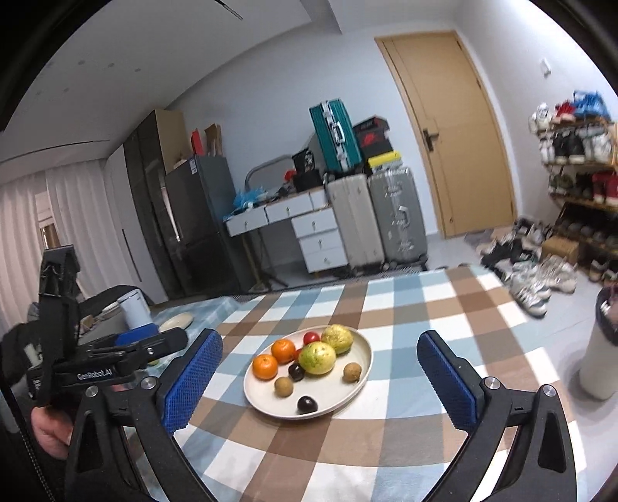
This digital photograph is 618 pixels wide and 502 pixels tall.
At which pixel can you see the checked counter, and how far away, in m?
(425, 309), 0.411 m

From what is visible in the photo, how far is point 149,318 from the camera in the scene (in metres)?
0.973

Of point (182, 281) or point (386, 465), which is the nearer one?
point (386, 465)

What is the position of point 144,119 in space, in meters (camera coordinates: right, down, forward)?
(-2.134, -1.797, 1.846)

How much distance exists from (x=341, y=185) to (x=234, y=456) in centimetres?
174.1

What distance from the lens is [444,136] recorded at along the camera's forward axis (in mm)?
1775

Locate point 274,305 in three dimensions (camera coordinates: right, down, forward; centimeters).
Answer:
(-12.6, 10.5, 64.5)

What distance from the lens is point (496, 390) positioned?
0.184 ft

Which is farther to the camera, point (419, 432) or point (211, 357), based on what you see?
point (419, 432)

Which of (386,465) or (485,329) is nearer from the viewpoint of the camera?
(386,465)

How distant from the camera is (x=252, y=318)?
1.968ft

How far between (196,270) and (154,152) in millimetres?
1494

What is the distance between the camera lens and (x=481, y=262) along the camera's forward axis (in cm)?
138.1

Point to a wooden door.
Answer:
(456, 135)

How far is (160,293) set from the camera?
8.879 feet

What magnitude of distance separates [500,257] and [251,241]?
225.4 centimetres

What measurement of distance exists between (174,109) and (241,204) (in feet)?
6.448

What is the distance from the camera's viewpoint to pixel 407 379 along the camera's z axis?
27.3cm

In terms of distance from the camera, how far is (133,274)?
270.9 cm

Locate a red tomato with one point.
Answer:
(311, 338)
